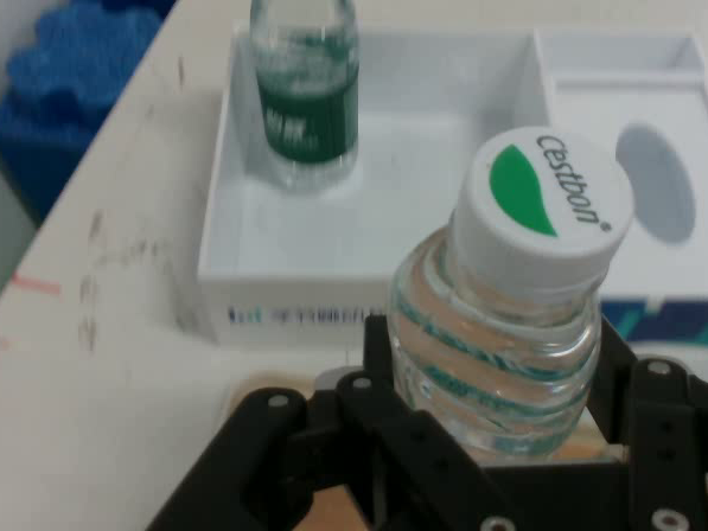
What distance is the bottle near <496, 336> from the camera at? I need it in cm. about 15.1 cm
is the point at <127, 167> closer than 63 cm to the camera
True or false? true
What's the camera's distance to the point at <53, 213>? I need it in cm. about 47.3 cm
